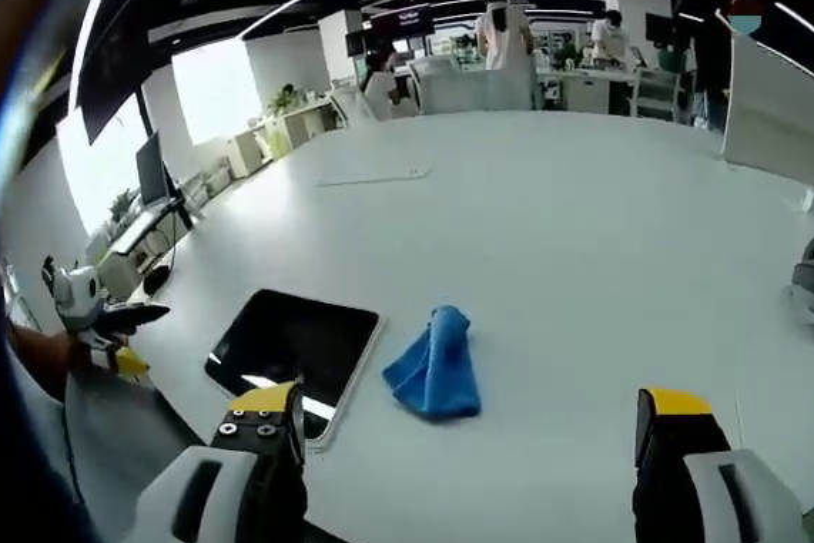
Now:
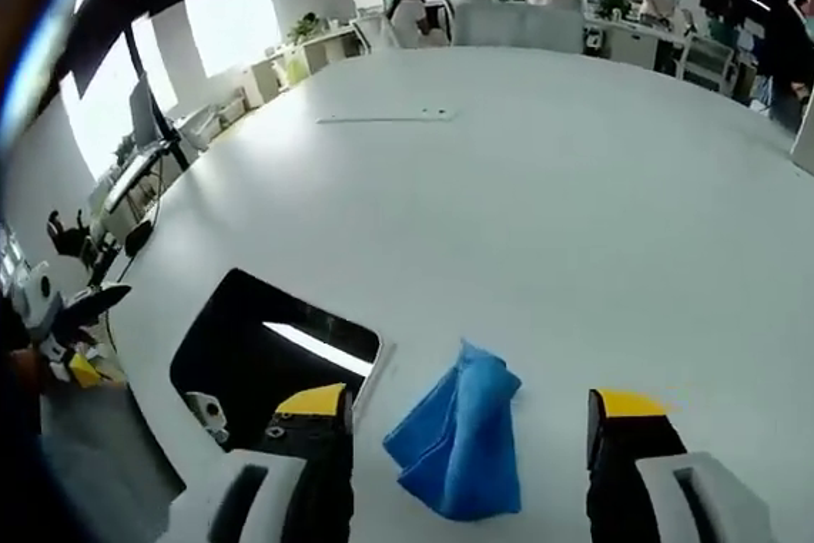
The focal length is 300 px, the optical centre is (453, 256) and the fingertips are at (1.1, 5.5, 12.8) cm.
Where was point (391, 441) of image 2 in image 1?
[387, 370]
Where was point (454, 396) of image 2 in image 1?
[428, 338]
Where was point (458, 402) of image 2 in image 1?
[431, 341]
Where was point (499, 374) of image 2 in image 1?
[455, 316]
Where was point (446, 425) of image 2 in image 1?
[424, 357]
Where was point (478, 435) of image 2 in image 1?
[445, 356]
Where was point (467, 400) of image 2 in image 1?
[436, 335]
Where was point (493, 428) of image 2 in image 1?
[456, 352]
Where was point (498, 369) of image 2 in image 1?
[454, 314]
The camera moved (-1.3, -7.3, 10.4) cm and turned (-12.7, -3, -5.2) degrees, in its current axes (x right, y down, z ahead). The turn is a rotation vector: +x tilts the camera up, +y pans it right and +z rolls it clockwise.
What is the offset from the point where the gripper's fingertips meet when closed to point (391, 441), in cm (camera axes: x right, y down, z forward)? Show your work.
In image 1: (387, 370)
Lens distortion: too large to triangulate
Depth by eye ≈ 15.8 cm
Right of the camera ≈ -3.9 cm
Down from the camera ≈ 11.5 cm
Offset = (right, down, depth) - fingertips = (-3.9, 11.5, 15.8) - (1.1, 5.5, 12.8) = (-5.0, 6.0, 3.0) cm
Would closing now pinch that exact spot? no
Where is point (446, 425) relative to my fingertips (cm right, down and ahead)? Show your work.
In image 1: (424, 357)
Lens distortion: too large to triangulate
Depth by eye ≈ 15.8 cm
Right of the camera ≈ -0.4 cm
Down from the camera ≈ 10.1 cm
Offset = (right, down, depth) - fingertips = (-0.4, 10.1, 15.8) - (1.1, 5.5, 12.8) = (-1.5, 4.6, 3.0) cm
Would closing now pinch that exact spot? no
